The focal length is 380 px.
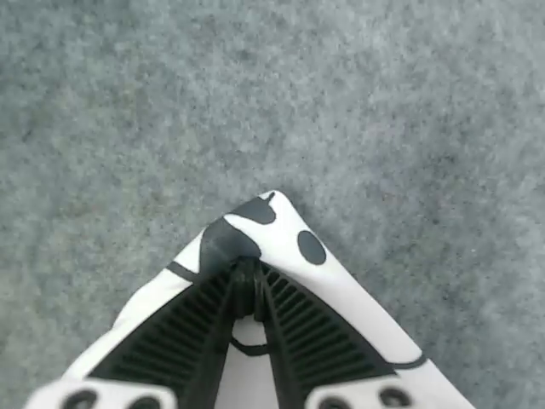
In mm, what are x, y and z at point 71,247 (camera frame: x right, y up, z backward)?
(-63, -13, -116)

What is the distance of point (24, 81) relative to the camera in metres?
0.11

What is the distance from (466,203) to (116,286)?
124 millimetres

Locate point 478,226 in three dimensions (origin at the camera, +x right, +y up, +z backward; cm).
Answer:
(7.3, -0.8, -14.3)

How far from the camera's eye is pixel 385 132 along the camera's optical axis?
5.33 inches

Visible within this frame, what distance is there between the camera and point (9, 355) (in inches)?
4.47

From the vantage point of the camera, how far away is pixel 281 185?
0.13 metres

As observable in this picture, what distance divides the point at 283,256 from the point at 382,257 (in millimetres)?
39

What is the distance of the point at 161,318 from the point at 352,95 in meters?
0.09

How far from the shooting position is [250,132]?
126 millimetres

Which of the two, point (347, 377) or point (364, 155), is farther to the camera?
point (364, 155)

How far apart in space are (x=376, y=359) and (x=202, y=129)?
0.275 feet

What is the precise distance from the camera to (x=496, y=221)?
0.476 feet

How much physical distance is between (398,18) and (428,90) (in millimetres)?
28

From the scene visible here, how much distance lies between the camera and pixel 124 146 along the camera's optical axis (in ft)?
0.39

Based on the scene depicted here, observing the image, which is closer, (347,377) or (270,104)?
(347,377)

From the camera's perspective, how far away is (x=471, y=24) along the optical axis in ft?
0.47

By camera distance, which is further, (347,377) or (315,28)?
(315,28)

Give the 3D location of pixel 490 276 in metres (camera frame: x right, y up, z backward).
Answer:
(0.079, -0.027, -0.145)

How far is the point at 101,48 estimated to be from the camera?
117 mm

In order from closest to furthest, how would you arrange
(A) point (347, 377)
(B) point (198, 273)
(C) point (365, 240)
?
(A) point (347, 377) → (B) point (198, 273) → (C) point (365, 240)

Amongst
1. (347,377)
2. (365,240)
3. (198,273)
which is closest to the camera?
(347,377)
